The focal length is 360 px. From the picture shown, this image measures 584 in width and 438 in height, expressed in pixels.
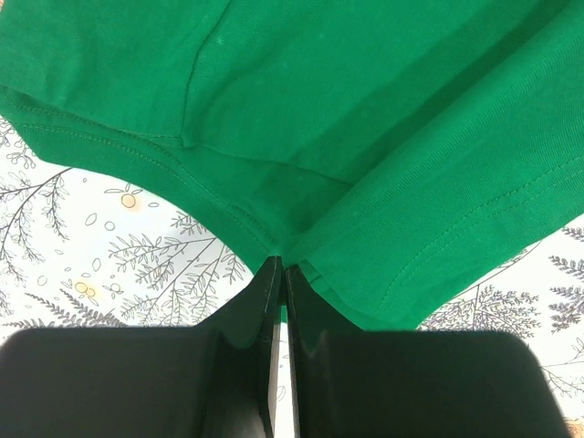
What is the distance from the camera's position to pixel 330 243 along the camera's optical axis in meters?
0.178

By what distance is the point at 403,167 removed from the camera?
156mm

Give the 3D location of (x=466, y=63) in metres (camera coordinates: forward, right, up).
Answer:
(0.147, 0.075, 0.066)

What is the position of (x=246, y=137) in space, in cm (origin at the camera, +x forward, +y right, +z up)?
(16.6, -1.8, 3.9)

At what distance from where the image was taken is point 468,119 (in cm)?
14.8

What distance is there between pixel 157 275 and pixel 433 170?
16.6 centimetres

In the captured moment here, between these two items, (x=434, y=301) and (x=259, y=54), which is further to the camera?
(x=434, y=301)

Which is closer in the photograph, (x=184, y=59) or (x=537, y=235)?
(x=184, y=59)

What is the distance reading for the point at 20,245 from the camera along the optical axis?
220 mm

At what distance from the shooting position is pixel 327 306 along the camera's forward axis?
9.3 cm

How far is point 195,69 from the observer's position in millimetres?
150

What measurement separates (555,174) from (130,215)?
21.6 centimetres

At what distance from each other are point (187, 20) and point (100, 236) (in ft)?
0.431

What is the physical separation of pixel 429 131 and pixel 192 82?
105mm

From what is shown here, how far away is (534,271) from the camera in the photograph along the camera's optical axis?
0.189m

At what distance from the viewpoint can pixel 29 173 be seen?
0.644ft

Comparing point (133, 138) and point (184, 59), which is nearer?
point (184, 59)
